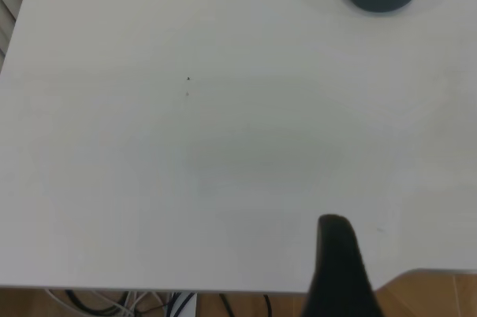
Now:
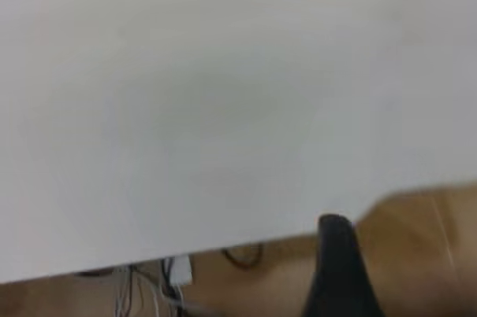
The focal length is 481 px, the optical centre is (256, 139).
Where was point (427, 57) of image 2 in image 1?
[470, 145]
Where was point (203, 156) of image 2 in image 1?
[236, 198]
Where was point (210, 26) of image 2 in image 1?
[265, 81]
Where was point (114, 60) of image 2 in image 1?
[173, 97]
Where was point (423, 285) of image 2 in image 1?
out of view
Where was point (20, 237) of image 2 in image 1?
[49, 243]
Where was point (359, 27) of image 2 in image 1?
[406, 105]
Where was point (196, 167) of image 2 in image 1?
[228, 208]
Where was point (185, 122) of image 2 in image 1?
[226, 164]
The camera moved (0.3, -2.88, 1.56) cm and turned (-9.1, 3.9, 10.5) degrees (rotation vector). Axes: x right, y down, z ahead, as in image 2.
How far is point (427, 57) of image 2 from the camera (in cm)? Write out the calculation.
In image 1: (470, 145)
Lens distortion: small
Without the rotation = (470, 145) rotated by (9.1, -3.9, -10.5) degrees = (426, 33)
Disparity in y = 33 - 57 = -24 px
Pixels from centre = 33 - 139 = -106 px
Depth = (focal length * move down - pixels from centre * move ahead) / disparity = (481 * (-2.88) - (-106) * 1.56) / (-24) = (-1385.28 - (-165.36)) / (-24) = -1219.92 / (-24) = 50.8 cm
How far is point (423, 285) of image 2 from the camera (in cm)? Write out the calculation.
In image 1: out of view, so can't triangulate
Depth: about 123.9 cm
